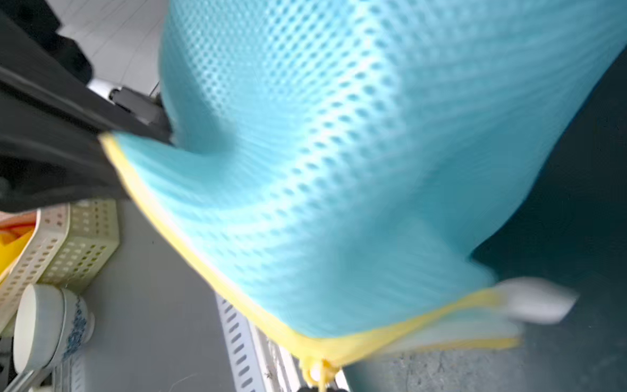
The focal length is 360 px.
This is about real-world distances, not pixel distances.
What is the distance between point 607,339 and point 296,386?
0.232 m

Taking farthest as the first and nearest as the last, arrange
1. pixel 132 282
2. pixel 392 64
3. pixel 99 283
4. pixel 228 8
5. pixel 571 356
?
pixel 99 283 → pixel 132 282 → pixel 571 356 → pixel 228 8 → pixel 392 64

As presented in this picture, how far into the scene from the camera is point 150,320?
0.488 metres

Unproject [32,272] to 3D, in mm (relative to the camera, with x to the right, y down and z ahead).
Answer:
(-447, 114, 571)

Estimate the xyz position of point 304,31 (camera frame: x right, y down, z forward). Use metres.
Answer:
(-0.001, -0.028, 0.066)

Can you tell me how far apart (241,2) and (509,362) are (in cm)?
24.9

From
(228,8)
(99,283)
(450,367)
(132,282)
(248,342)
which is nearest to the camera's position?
(228,8)

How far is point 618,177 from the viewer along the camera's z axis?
220 mm

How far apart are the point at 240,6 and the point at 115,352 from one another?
57.9 cm

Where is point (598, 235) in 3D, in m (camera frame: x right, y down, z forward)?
(0.175, 0.023, 0.218)

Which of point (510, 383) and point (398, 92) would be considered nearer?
point (398, 92)

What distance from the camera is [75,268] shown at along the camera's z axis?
601 mm

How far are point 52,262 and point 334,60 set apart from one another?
0.672 meters

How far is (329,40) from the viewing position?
62 mm

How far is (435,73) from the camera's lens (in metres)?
0.058

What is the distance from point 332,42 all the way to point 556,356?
9.47 inches

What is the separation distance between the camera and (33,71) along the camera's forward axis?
0.102 meters

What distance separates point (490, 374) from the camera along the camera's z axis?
9.16 inches

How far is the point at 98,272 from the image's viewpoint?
0.625 meters

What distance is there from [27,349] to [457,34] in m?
0.692

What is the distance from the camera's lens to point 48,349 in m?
0.539

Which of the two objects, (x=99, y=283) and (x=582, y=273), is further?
(x=99, y=283)
